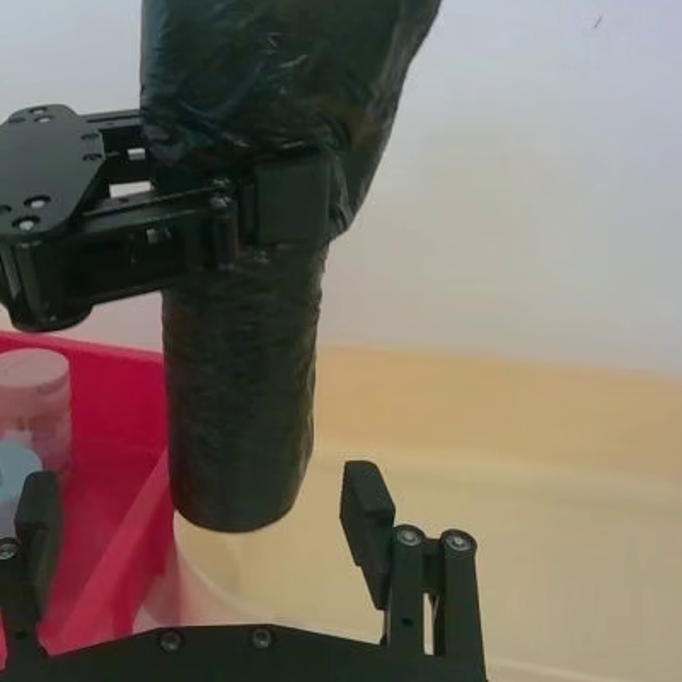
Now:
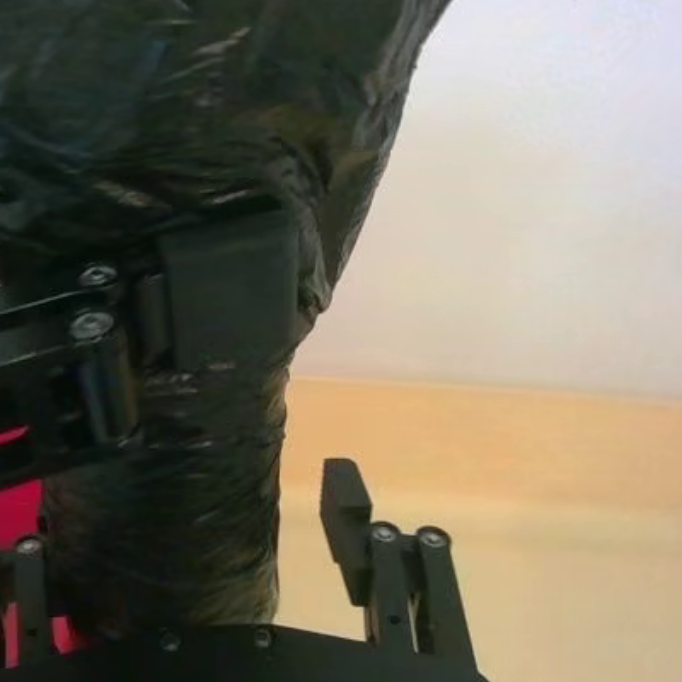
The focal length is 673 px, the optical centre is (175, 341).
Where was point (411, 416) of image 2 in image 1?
[443, 383]
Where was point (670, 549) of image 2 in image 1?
[673, 512]
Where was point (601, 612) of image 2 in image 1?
[600, 554]
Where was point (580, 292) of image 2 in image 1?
[599, 281]
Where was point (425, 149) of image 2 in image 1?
[463, 153]
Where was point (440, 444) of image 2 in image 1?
[468, 409]
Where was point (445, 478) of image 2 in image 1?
[472, 440]
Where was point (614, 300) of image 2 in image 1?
[630, 290]
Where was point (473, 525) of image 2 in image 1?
[494, 481]
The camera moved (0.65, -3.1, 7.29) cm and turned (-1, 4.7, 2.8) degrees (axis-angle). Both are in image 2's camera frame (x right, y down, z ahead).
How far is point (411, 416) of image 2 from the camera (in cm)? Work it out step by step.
Same point in image 1: (443, 383)
Lens distortion: small
With the camera's turn undone = (443, 383) rotated by (1, -4.7, -2.8) degrees = (382, 359)
Parallax in y = 359 − 416 = -57 px
Pixels from centre = 359 − 341 = 18 px
Depth = (focal length × move down − pixels from centre × move ahead) / parallax = (673 × (-3.1) − 18 × 7.29) / (-57) = (-2086.3 − 131.22) / (-57) = -2217.52 / (-57) = 38.9 cm
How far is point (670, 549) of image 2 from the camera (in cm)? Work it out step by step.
Same point in image 1: (673, 512)
Lens distortion: too large to triangulate
Depth by eye ≈ 36.9 cm
